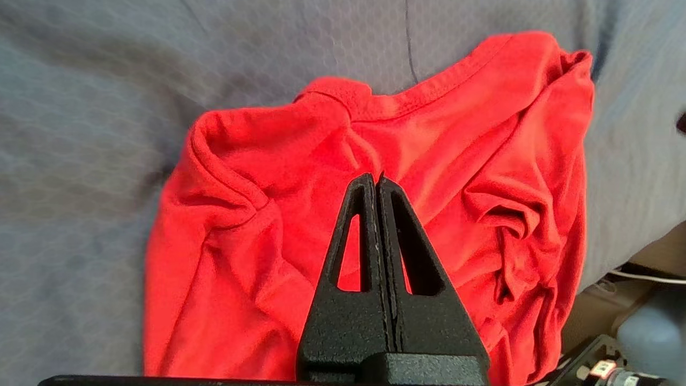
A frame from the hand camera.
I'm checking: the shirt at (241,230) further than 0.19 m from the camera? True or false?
False.
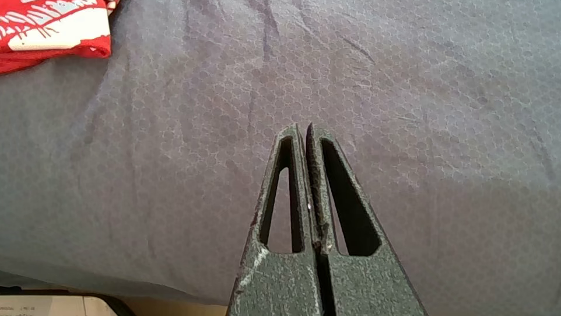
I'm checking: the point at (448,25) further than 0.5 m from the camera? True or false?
False.
